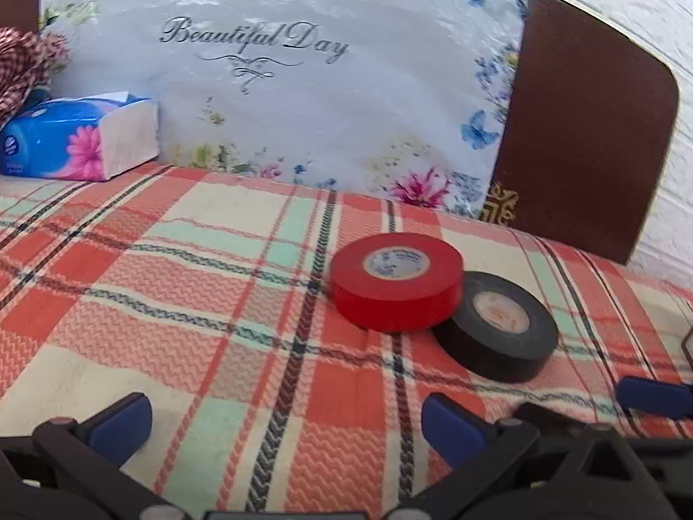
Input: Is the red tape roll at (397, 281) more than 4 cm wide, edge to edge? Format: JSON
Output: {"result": true}
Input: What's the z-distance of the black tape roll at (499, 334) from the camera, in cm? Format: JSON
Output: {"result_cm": 19}
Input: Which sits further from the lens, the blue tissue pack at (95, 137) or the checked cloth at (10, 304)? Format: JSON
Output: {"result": "blue tissue pack"}
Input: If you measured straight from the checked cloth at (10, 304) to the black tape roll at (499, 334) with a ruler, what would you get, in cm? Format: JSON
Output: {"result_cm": 25}
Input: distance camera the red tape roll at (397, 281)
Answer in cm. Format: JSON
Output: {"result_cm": 20}
